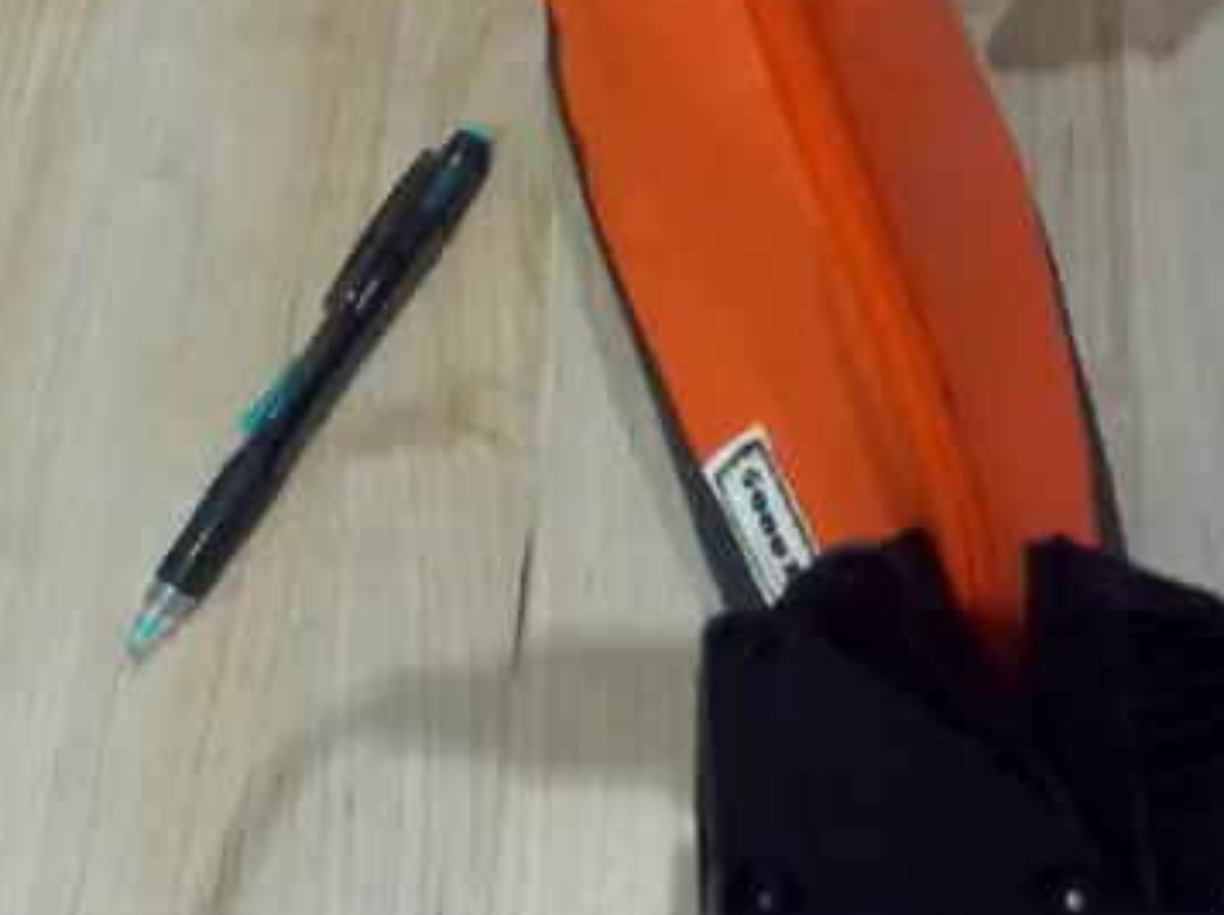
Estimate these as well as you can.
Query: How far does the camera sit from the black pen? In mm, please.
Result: 300 mm
